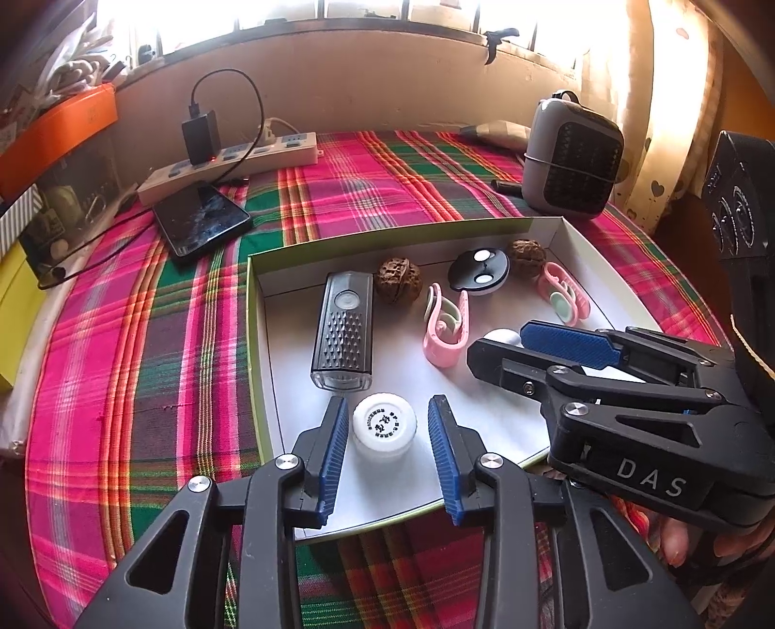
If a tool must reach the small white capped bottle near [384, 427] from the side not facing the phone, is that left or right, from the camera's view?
right
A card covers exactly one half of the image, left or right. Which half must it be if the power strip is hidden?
left
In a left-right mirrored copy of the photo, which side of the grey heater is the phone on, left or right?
right
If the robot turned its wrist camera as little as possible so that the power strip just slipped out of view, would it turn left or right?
right
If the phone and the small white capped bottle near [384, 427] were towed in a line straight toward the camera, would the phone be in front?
no
